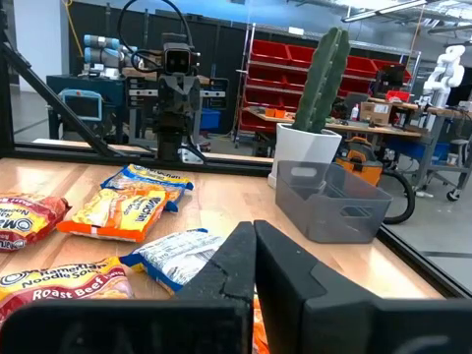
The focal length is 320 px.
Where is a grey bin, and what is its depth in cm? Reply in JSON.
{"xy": [334, 206], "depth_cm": 47.5}
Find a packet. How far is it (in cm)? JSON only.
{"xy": [5, 220], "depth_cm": 38.6}
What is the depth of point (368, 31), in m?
4.786
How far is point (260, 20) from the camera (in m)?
4.544
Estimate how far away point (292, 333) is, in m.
0.065
